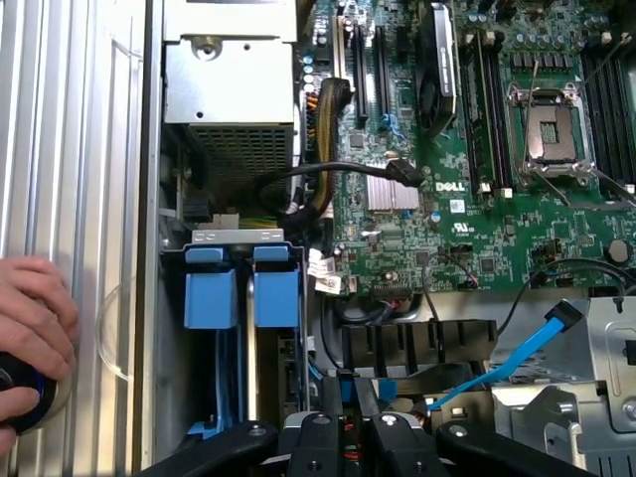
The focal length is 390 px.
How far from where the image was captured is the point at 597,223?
35.8cm

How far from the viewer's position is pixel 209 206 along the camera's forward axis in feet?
0.700

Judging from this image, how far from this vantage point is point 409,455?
0.087 meters

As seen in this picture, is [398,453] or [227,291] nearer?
[398,453]

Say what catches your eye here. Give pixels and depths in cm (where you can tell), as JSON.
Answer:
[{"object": "drive caddies", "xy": [211, 301], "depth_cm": 18.7}, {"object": "disk", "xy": [378, 387]}, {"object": "black drive cage", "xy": [417, 343], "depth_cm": 25.3}]

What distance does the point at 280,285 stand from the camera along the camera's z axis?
19.0cm

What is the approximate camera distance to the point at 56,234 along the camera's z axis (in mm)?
343

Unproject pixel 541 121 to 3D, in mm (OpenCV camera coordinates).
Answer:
(212, -115, 367)

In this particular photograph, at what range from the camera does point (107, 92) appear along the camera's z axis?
366 millimetres

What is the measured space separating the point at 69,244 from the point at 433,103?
13.06 inches

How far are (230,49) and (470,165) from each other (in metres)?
0.243

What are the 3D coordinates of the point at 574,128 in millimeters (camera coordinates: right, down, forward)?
(246, -109, 369)

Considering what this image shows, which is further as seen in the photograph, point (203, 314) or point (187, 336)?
point (187, 336)

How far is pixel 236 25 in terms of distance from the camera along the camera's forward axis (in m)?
0.197

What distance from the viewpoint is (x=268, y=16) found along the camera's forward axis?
19.9 centimetres

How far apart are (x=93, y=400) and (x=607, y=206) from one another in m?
0.486

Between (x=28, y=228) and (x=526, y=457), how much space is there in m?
0.400

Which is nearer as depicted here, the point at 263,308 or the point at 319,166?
the point at 263,308
